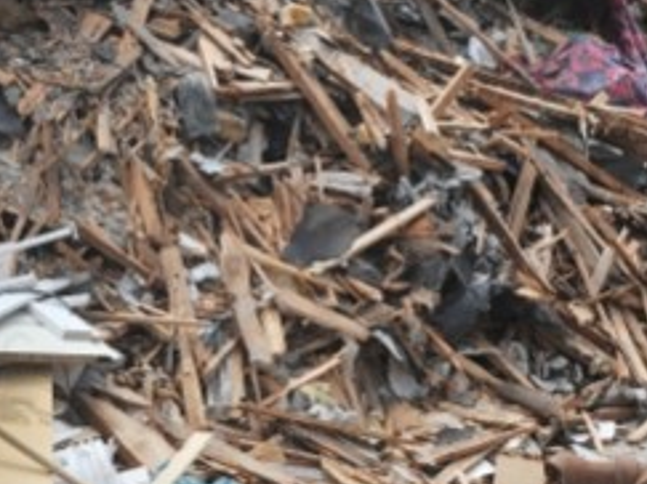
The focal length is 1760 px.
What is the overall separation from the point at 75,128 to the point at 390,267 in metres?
1.46

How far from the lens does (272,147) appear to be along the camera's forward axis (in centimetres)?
804

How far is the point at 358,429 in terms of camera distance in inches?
269

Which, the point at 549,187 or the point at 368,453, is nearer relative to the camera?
the point at 368,453

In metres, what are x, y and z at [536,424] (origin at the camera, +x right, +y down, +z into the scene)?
(0.87, 0.74, 7.19)

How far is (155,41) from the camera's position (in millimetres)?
7900

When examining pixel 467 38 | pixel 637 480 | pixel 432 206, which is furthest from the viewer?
pixel 467 38

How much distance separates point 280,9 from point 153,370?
2.36 metres

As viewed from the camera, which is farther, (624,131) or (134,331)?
(624,131)

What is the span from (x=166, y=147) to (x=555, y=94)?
8.03 ft

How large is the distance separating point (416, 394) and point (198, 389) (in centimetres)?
100

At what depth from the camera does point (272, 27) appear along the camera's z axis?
328 inches

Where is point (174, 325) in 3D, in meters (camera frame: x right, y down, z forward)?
(-0.59, 0.33, 6.95)

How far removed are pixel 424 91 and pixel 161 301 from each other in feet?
6.81

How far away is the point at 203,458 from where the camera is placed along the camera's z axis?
6499 millimetres

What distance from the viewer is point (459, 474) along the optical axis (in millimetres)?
6732

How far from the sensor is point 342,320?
7.15 meters

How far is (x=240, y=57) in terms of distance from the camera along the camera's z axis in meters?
8.08

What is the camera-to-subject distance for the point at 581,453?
7038mm

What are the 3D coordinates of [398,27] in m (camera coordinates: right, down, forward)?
(0.39, -1.11, 9.09)

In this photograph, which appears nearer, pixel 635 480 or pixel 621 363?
pixel 635 480

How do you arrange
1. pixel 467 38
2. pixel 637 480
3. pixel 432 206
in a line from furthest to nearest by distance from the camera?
pixel 467 38
pixel 432 206
pixel 637 480

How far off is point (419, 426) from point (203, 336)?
0.94 m
